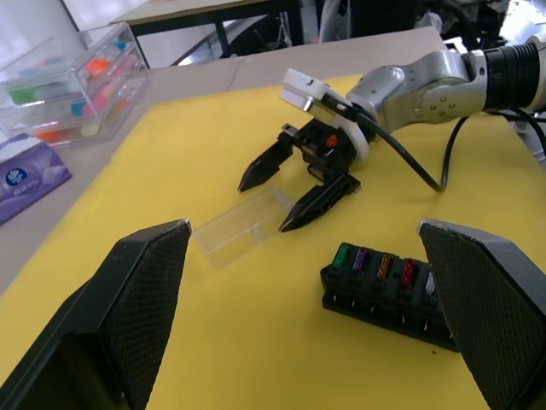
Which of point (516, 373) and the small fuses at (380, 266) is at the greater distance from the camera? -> the small fuses at (380, 266)
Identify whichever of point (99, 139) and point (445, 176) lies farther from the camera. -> point (99, 139)
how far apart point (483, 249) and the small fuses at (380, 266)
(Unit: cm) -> 15.9 cm
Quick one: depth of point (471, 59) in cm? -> 29.7 cm
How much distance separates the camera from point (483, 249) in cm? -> 7.2 cm
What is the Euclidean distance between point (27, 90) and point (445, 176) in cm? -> 58.6 cm
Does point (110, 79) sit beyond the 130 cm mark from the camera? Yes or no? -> no
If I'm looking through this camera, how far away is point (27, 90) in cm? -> 50.3 cm
